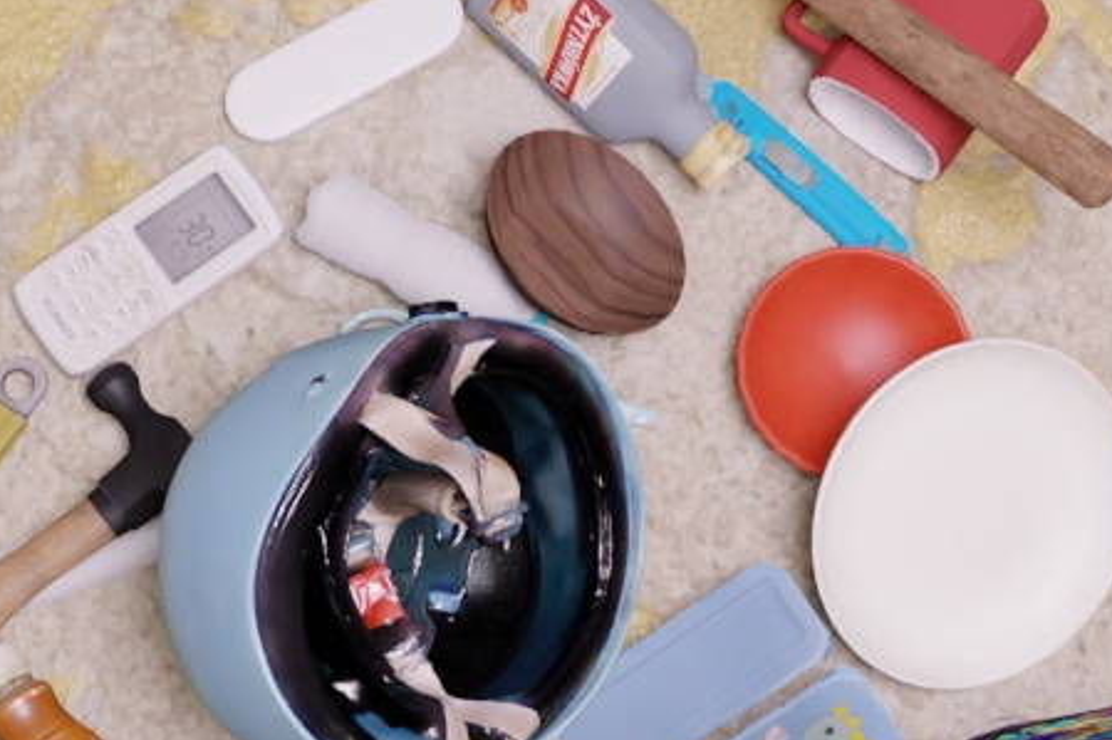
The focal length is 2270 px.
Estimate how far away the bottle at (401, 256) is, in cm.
116.6
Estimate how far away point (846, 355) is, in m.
1.16
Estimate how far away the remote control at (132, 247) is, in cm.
116.9
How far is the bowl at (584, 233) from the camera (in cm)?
116.0
